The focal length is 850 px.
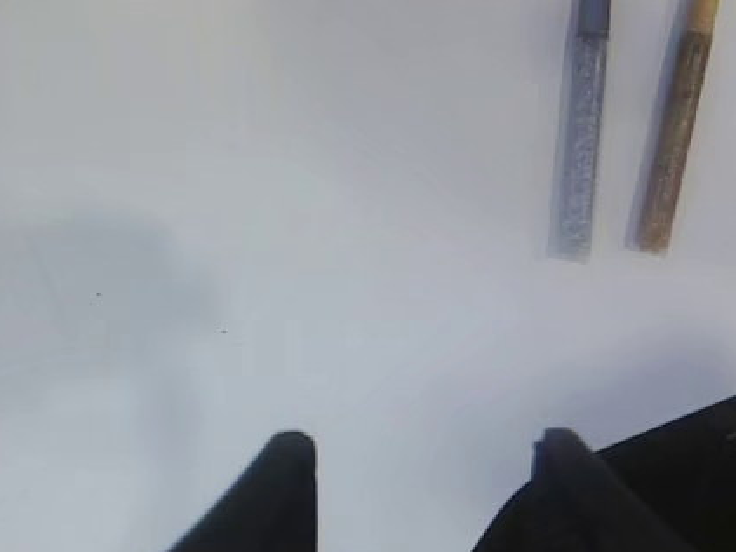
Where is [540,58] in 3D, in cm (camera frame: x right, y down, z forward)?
(7.6, -9.6, 37.3)

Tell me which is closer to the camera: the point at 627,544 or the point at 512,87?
the point at 627,544

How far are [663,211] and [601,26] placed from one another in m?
0.085

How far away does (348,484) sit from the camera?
359 millimetres

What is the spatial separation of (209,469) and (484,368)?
0.122m

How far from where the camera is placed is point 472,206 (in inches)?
14.49

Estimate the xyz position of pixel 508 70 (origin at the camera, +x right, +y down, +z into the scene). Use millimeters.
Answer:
(62, -90, 372)

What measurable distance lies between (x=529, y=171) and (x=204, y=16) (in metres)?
0.154

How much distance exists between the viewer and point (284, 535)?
9.7 cm

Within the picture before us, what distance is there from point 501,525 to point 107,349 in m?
0.180

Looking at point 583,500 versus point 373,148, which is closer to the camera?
point 583,500

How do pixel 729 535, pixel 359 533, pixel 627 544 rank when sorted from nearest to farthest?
pixel 627 544, pixel 359 533, pixel 729 535

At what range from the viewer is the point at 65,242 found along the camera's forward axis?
35.8cm

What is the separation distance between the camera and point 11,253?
1.171ft

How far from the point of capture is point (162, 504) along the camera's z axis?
1.166 feet

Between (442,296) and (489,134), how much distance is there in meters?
0.074

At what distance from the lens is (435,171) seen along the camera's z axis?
0.368 metres

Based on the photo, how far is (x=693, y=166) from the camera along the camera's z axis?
375 mm

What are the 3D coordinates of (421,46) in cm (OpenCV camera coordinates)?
(2.4, -10.0, 37.1)

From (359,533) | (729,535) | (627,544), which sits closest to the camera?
(627,544)

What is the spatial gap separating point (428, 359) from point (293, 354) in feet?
0.188

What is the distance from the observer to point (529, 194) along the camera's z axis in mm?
370

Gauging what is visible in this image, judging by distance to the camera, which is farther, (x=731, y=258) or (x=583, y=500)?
(x=731, y=258)
